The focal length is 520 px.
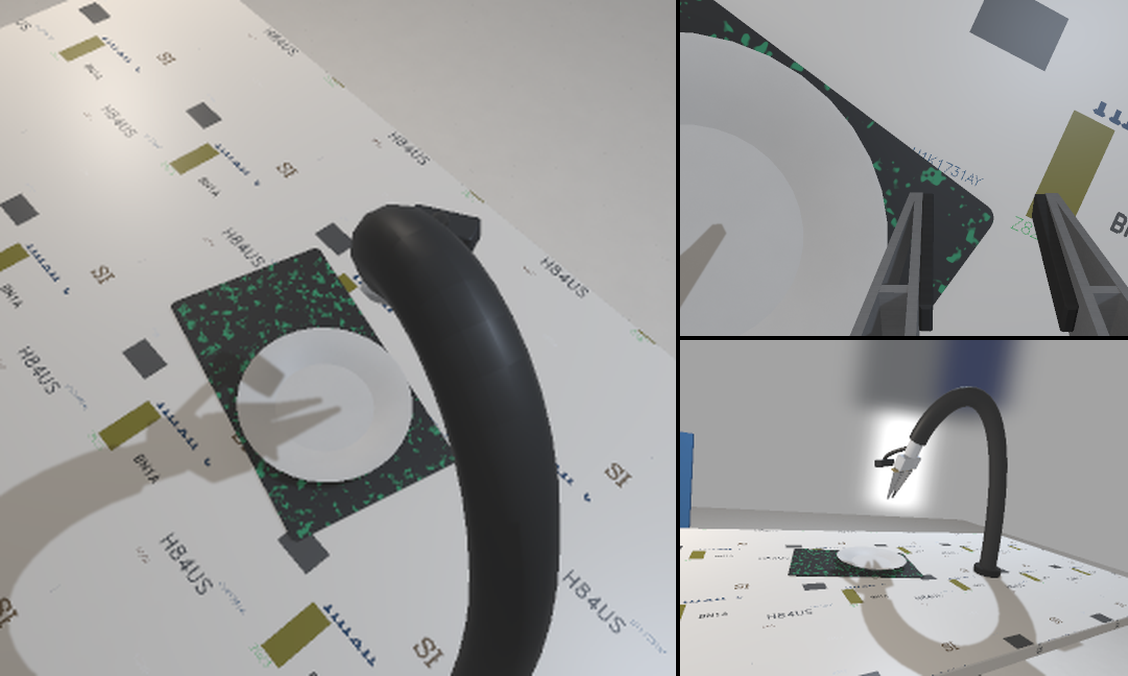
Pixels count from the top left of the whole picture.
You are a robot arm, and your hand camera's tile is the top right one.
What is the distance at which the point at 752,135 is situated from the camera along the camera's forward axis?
287mm

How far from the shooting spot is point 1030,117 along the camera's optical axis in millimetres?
314

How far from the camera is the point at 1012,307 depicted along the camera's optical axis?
32.4 cm

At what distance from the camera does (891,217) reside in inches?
12.08

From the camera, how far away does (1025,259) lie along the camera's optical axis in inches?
12.70

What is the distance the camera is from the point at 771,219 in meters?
0.295

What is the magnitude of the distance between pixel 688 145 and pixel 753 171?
1.44 inches

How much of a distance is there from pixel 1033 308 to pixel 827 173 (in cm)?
15.6

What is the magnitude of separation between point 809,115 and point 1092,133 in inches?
6.87

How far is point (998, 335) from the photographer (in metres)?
0.325

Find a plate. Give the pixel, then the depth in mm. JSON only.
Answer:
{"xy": [728, 202], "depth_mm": 291}

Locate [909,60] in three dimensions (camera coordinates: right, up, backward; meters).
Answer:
(0.003, 0.063, -0.302)

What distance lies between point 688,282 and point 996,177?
18.5 centimetres

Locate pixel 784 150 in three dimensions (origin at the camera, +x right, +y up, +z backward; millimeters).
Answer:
(-65, 9, -288)

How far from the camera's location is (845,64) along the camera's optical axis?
298mm
